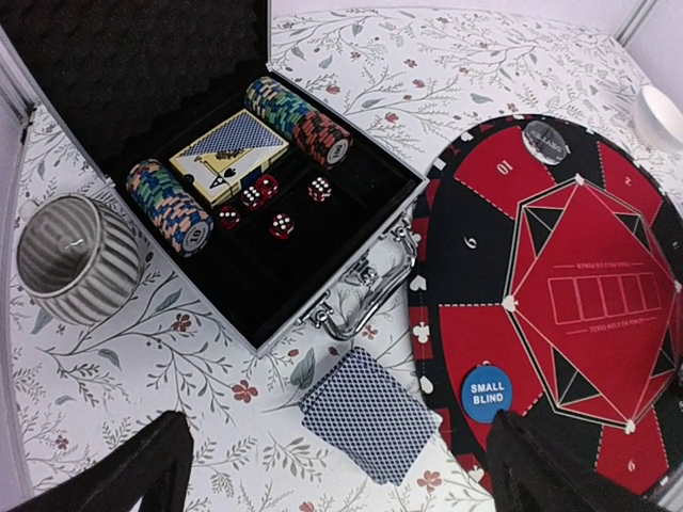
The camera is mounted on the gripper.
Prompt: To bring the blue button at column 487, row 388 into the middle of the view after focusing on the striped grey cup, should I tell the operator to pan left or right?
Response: Right.

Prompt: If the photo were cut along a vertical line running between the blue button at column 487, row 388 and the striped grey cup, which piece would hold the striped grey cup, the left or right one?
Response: Left.

